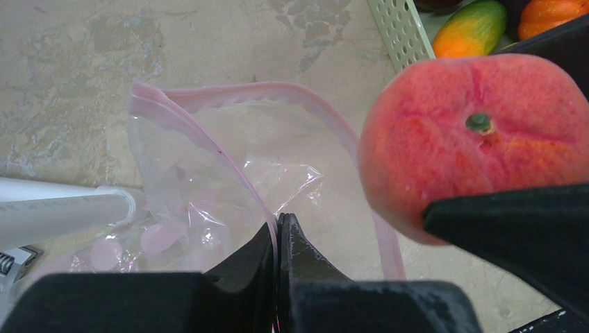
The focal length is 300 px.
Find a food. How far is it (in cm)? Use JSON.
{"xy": [469, 35], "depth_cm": 29.4}
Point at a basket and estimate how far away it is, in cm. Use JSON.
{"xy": [410, 27], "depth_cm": 28.1}
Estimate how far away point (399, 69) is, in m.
0.337
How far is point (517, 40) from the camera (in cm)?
32.3
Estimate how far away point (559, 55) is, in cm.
11.0
